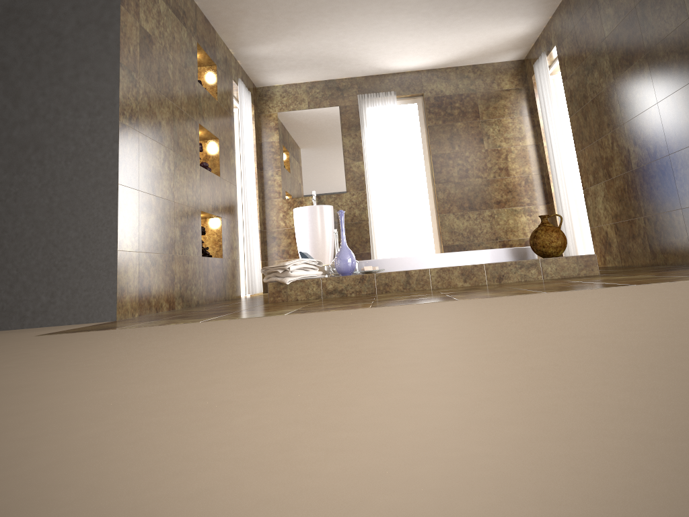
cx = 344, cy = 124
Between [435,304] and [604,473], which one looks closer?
[604,473]

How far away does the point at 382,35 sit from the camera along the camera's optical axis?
19.8 feet

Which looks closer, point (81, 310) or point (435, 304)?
point (435, 304)

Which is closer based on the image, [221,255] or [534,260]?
[534,260]

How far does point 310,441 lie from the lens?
1.60 ft

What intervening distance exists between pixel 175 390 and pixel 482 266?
298 centimetres

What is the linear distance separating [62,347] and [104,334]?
0.40m

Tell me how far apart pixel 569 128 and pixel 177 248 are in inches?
181

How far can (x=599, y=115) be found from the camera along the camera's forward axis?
4962 millimetres

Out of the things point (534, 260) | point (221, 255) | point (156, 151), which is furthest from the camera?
point (221, 255)

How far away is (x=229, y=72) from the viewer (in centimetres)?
599

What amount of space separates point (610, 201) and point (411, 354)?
14.8 ft

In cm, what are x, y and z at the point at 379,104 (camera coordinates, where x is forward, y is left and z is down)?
(714, -43, -25)

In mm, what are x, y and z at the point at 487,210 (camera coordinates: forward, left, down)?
(6744, -1658, 993)

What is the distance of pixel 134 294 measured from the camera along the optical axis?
324cm

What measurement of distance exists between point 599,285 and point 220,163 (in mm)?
3654

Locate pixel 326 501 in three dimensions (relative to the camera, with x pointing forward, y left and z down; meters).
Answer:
(0.35, 0.01, 0.23)

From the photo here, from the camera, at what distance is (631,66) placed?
168 inches

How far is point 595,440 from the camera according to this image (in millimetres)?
424

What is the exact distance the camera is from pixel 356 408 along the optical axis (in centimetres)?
59

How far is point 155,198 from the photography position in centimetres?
367

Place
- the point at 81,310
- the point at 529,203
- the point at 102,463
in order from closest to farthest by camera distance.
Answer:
1. the point at 102,463
2. the point at 81,310
3. the point at 529,203

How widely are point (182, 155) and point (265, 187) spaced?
279cm
